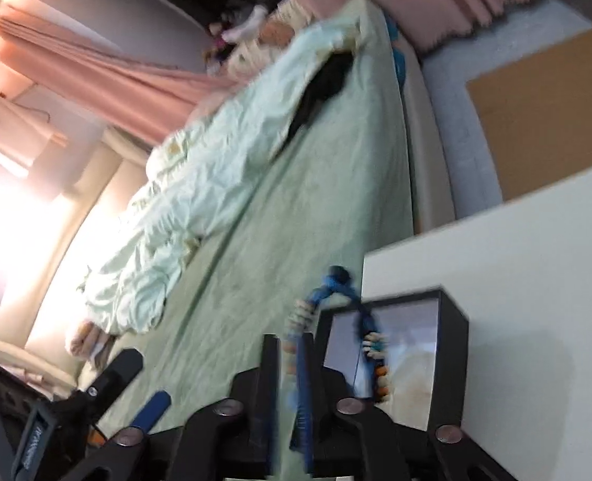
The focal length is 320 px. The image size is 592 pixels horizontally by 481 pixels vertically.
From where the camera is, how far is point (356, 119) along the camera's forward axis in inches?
21.03

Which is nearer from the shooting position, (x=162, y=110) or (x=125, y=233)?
(x=125, y=233)

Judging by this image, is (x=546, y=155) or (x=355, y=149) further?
(x=546, y=155)

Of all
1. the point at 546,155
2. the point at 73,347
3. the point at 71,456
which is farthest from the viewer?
the point at 73,347

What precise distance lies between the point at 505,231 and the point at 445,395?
145mm

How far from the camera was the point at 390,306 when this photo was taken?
21.0 centimetres

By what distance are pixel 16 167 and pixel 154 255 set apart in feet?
5.189

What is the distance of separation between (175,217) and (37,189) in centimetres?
168.9

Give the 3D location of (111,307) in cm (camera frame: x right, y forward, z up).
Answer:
(-72.7, 110.2, -25.5)

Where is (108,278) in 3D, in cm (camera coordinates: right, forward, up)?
(-75.9, 114.1, -14.5)

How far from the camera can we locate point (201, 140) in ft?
4.098

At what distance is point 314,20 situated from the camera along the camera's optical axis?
4.423 ft

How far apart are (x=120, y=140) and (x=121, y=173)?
0.913 feet

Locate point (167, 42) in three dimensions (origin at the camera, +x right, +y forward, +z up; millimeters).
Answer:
(-893, 1853, 1430)

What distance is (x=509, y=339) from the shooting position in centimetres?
17.7

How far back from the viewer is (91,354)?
3.650 ft

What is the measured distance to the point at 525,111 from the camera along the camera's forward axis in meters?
0.749

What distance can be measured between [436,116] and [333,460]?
124.9 centimetres

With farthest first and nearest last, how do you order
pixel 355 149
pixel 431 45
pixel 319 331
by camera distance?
pixel 431 45, pixel 355 149, pixel 319 331

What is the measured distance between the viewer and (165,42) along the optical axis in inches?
72.43

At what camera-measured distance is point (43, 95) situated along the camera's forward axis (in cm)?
182.8

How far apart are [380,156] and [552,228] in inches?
12.10

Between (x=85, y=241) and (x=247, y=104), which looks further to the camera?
(x=85, y=241)
